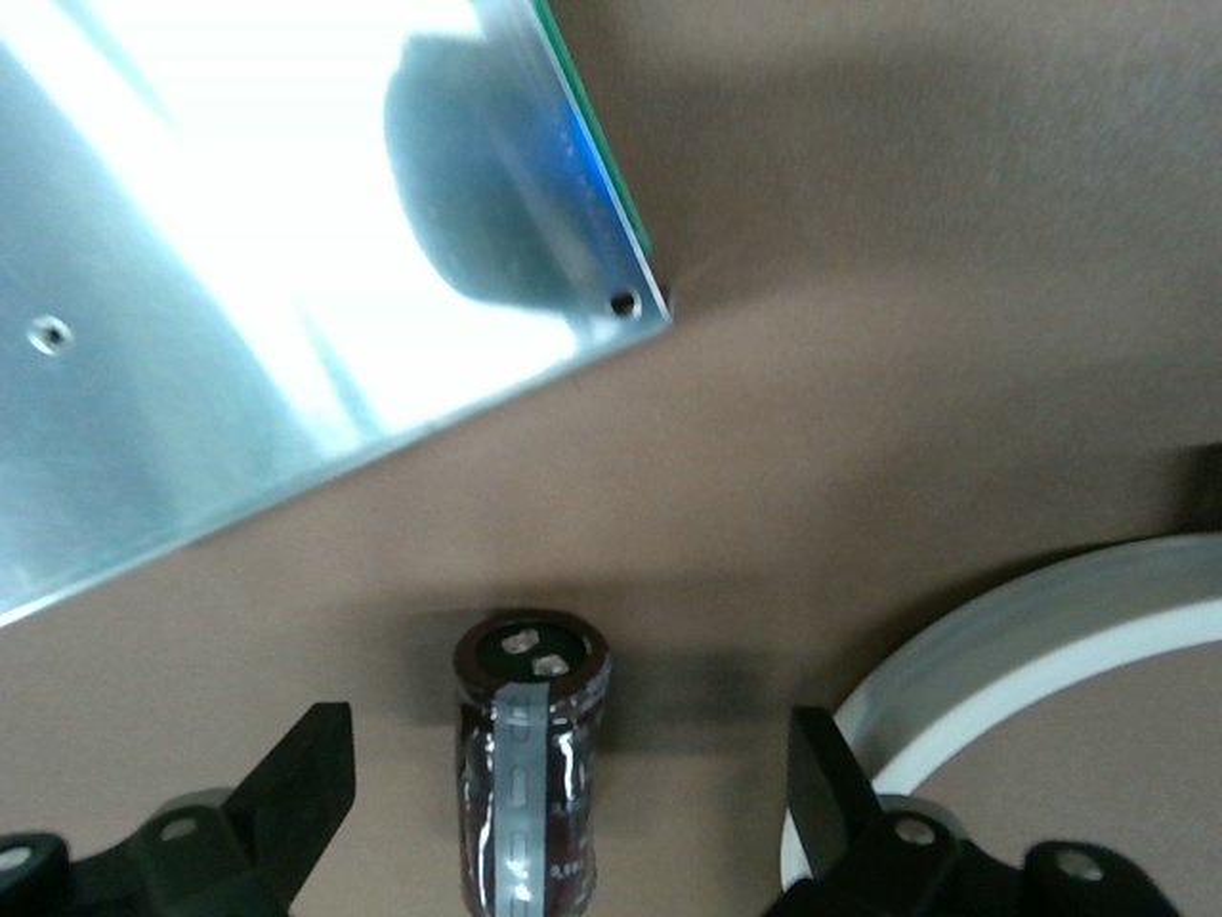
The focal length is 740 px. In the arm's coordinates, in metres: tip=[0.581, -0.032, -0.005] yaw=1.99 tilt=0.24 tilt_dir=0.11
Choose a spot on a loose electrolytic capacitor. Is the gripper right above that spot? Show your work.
Loose electrolytic capacitor: pixel (537, 767)
Where the gripper would land: (570, 746)
Error right in the image ≈ -0.003 m
Error up in the image ≈ 0.016 m (as if seen from straight overhead; perspective puts the point's pixel below the landing spot)
Image right, in the arm's axes = (cos(yaw), sin(yaw)) = (cos(1.99), sin(1.99)) = (-0.407, 0.913)
Image up, in the arm's axes = (-sin(yaw), cos(yaw)) = (-0.913, -0.407)
Move = error right × image right + error up × image up = -0.003 × (-0.407, 0.913) + 0.016 × (-0.913, -0.407) = (-0.013, -0.009) m
Target = tip + move = (0.581, -0.032) + (-0.013, -0.009) = (0.568, -0.041) m
Length of the move = √((-0.013)² + (-0.009)²) = 0.016 m
Lined up (within 0.02 m)? 0.016 < 0.02, so yes
